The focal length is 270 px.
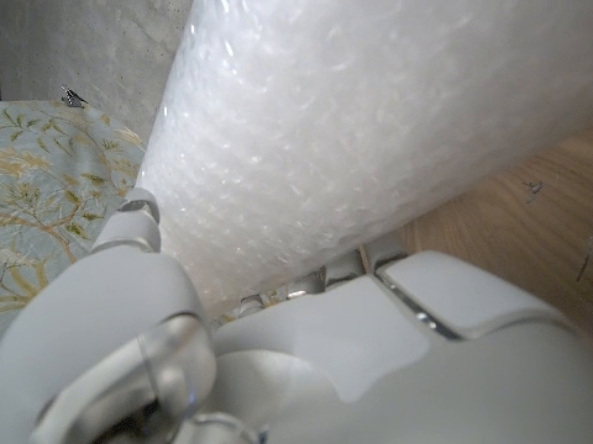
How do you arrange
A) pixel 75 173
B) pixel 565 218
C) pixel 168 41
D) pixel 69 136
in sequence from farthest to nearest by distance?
pixel 168 41
pixel 69 136
pixel 75 173
pixel 565 218

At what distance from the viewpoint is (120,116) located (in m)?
0.969

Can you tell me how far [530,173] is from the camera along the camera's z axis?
326 mm

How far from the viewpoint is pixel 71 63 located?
3.117 feet

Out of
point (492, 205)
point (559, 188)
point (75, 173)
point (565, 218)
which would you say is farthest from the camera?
point (75, 173)

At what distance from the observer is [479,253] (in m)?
0.302

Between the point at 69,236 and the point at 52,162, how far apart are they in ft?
0.665

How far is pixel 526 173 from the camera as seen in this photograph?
1.084 feet

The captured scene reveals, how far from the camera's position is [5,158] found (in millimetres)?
444

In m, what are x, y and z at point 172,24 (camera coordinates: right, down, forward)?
(-0.384, -0.559, 0.810)

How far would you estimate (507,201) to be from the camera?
32.5 cm

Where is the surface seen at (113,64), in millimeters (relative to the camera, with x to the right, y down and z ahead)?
(-655, -517, 907)

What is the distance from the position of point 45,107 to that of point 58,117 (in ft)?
0.150

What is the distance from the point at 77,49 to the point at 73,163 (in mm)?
674

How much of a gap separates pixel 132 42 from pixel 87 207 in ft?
2.156

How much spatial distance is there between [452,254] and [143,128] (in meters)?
1.031

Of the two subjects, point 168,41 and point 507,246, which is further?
point 168,41

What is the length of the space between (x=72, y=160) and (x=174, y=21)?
51.9cm

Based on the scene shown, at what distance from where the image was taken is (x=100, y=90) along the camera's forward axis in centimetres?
95.5

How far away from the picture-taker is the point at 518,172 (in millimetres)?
344

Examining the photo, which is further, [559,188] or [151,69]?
[151,69]

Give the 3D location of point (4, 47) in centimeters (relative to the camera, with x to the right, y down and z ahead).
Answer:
(-123.6, -68.3, 101.3)
